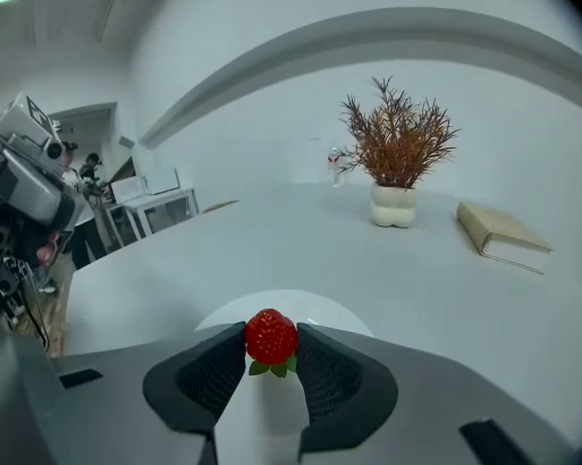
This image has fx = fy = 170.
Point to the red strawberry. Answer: (270, 337)
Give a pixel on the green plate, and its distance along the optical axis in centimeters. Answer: I can't find the green plate in this picture.
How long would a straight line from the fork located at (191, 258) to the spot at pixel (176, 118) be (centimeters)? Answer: I can't answer that: there isn't a fork in the photo.
